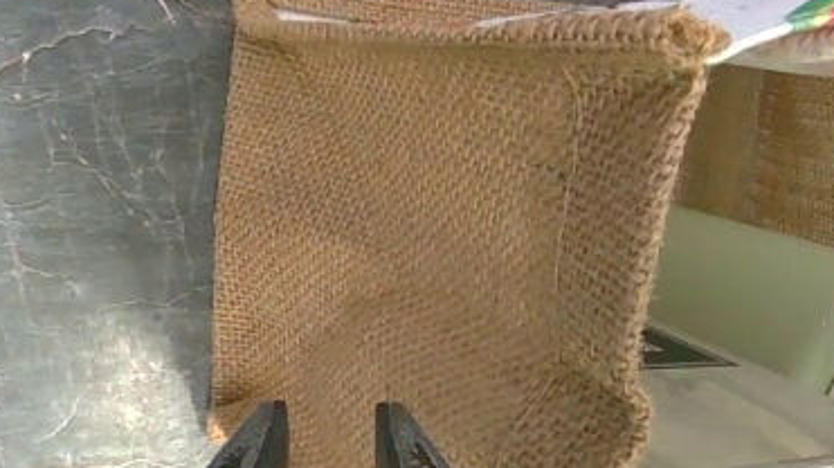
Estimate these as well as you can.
Say whether the canvas bag at x=441, y=266 is less than 22 mm from the pincer tips.
Answer: No.
